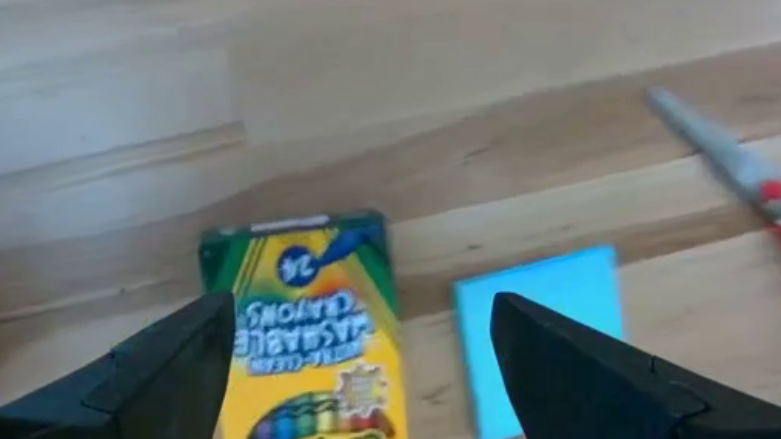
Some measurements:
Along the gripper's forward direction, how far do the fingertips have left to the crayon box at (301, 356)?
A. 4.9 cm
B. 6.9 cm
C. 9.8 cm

B

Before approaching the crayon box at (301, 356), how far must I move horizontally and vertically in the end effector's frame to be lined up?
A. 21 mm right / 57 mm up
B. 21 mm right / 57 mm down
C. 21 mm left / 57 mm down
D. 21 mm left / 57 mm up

C

